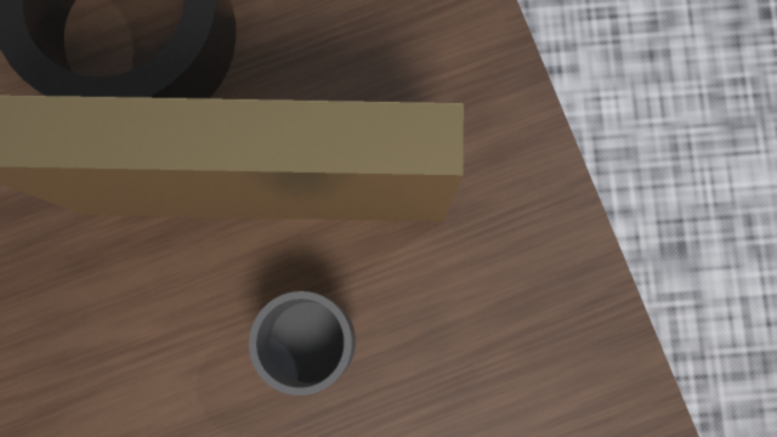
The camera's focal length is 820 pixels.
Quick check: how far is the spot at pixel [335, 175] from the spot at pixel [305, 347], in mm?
131 mm.
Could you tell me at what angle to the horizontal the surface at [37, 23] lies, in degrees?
90 degrees.
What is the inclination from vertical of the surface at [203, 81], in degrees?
0 degrees.
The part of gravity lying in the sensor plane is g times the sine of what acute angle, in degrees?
8 degrees.
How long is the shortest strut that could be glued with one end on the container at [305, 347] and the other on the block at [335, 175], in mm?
39 mm.
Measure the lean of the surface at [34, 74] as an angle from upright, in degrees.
90 degrees.
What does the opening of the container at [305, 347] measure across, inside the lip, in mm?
39 mm.
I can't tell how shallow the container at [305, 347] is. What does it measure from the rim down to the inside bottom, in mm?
36 mm.
